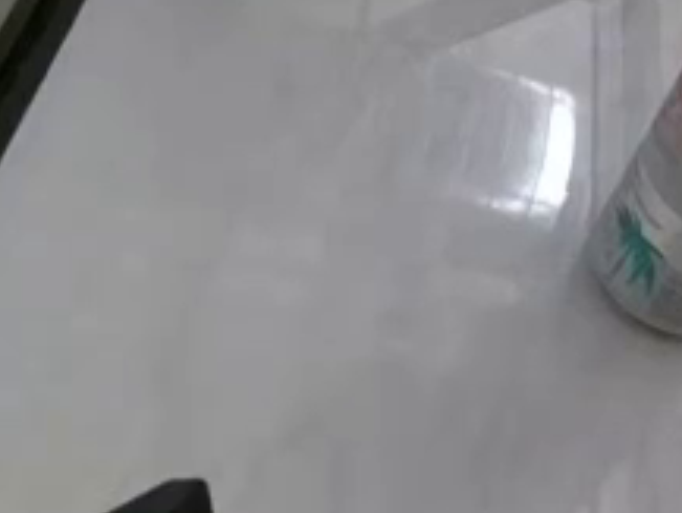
Operator: For this image, determine the depth of point 473,193. Tell me briefly.
Robot: Somewhere near 350mm.
Operator: Give the depth of point 48,228 relative to the camera. Tell me briefly.
Robot: 311mm.
Operator: Is point 485,11 more than 190mm from where the picture was taken?
Robot: yes
